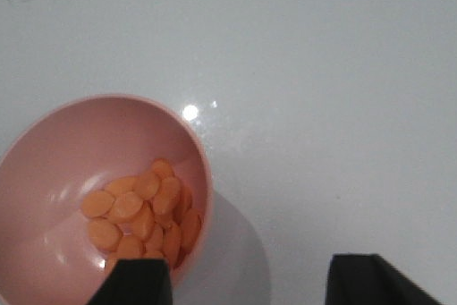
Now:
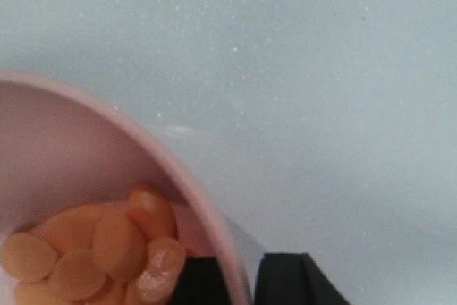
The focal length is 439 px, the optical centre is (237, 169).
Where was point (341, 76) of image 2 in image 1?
[255, 89]
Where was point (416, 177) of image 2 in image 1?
[292, 130]
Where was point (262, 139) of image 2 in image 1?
[218, 121]
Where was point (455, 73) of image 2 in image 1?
[306, 83]
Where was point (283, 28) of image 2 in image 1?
[226, 71]
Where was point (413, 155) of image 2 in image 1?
[290, 120]
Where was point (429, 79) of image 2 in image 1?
[295, 87]
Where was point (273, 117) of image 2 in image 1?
[223, 110]
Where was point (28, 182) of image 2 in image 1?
[102, 134]
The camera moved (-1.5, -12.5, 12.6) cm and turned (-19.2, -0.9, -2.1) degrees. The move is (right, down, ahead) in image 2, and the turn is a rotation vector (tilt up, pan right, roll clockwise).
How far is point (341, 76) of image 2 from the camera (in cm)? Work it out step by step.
Same point in image 1: (255, 89)
Lens distortion: small
With the camera's turn undone = (255, 89) rotated by (19.2, 0.9, 2.1) degrees = (271, -79)
Disparity in y = -79 - 76 = -155 px
Pixels from centre = -79 - 169 = -248 px
Depth = (focal length × move down - pixels from centre × move ahead) / disparity = (439 × (-12.5) - (-248) × 12.6) / (-155) = (-5487.5 - (-3124.8)) / (-155) = -2362.7 / (-155) = 15.2 cm
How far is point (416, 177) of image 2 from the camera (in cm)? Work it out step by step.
Same point in image 1: (292, 130)
Lens distortion: small
With the camera's turn undone = (292, 130) rotated by (19.2, 0.9, 2.1) degrees = (309, -27)
Disparity in y = -27 - 177 = -204 px
Pixels from centre = -27 - 169 = -196 px
Depth = (focal length × move down - pixels from centre × move ahead) / disparity = (439 × (-12.5) - (-196) × 12.6) / (-204) = (-5487.5 - (-2469.6)) / (-204) = -3017.9 / (-204) = 14.8 cm
